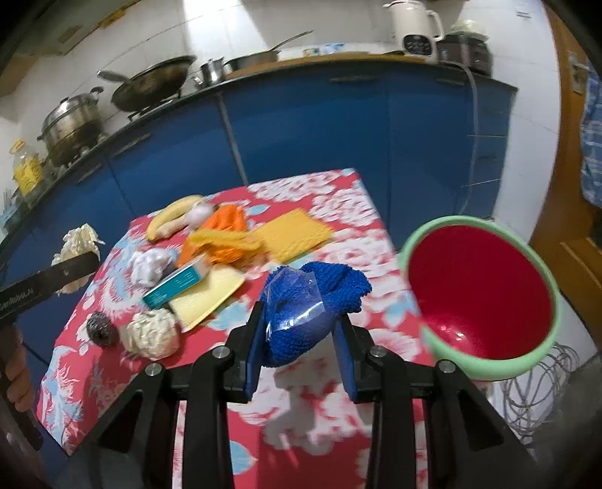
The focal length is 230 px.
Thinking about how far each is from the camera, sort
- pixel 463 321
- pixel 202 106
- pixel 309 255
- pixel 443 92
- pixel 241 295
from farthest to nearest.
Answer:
pixel 443 92 > pixel 202 106 > pixel 463 321 > pixel 309 255 > pixel 241 295

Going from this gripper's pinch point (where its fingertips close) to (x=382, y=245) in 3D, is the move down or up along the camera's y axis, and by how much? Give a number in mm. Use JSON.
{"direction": "up", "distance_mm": 42}

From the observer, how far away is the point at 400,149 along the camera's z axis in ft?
2.156

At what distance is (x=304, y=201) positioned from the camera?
381mm

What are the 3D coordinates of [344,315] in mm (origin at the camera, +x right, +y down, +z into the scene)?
(22, 33, 110)

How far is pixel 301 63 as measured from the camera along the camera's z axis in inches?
17.25

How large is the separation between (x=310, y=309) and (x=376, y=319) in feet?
0.367

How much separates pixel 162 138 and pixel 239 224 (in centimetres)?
42.2

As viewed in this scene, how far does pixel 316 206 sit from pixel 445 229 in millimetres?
205

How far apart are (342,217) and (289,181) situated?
18.0cm

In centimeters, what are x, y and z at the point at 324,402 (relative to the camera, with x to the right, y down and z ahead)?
(1.9, 11.7, 14.8)

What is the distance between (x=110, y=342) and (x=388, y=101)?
829mm

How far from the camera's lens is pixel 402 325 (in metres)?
0.183

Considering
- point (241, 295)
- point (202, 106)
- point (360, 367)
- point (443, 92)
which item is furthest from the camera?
point (443, 92)

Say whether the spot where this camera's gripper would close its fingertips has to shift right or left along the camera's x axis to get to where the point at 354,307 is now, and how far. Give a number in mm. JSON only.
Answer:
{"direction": "right", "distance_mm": 28}

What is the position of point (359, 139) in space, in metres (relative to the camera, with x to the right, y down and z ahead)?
(0.179, -0.326, 0.616)

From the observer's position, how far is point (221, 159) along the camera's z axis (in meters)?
0.577

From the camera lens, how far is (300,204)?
373 mm

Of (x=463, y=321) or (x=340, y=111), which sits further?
(x=340, y=111)

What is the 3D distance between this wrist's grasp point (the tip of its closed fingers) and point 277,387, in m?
0.085

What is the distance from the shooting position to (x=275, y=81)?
0.473 m

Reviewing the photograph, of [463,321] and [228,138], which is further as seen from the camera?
[228,138]

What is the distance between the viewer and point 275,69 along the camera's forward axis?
1.434 feet

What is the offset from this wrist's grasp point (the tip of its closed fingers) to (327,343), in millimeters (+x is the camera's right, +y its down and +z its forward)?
(23, 45, 58)

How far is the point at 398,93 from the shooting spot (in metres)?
0.534

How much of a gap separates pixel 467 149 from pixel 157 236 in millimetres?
1064

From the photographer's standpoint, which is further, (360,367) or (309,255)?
(309,255)
